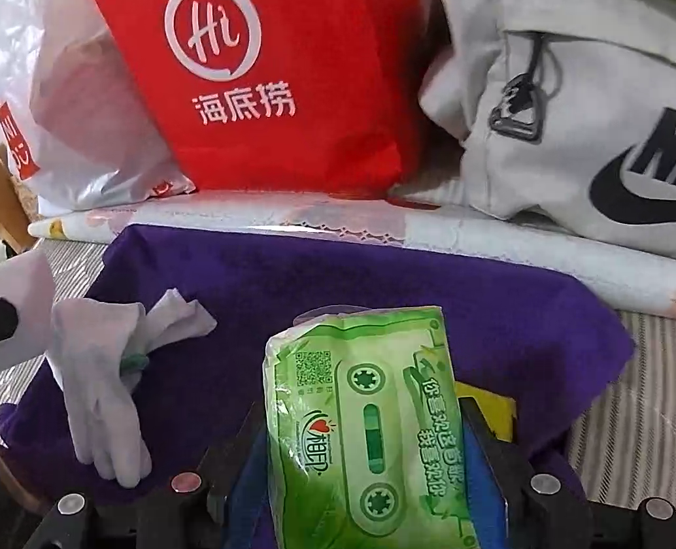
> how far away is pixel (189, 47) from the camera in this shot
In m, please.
Approx. 0.251 meters
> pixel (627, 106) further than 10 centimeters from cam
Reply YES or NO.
YES
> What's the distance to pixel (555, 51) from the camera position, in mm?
Approx. 170 millimeters
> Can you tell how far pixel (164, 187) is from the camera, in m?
Approx. 0.388 meters
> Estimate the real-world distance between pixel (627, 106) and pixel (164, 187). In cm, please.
Approx. 40.4 centimeters
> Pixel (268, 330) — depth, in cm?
Approx. 25.0 centimeters
